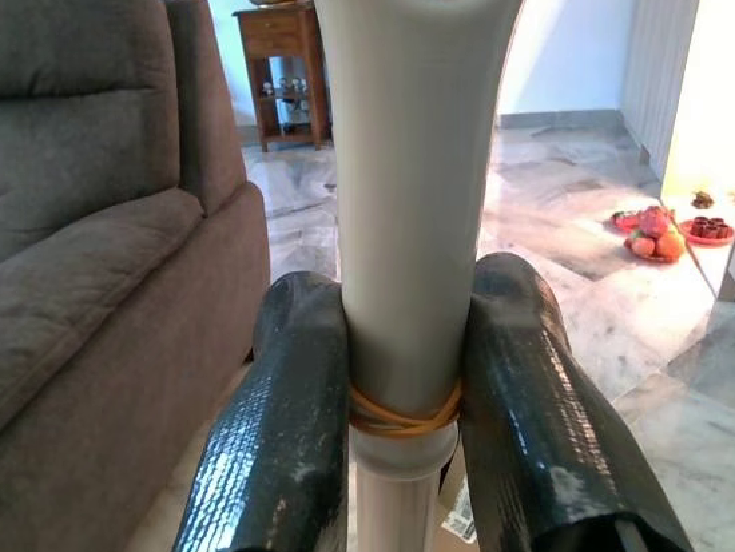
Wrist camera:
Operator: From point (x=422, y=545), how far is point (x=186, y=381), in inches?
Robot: 34.1 inches
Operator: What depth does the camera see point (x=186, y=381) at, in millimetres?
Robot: 928 millimetres
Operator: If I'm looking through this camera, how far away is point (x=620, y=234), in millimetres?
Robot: 1684 millimetres
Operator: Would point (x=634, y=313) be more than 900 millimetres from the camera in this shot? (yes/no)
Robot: yes
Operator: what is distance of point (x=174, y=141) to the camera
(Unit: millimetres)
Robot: 935 millimetres
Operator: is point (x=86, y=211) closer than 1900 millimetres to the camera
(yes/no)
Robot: yes
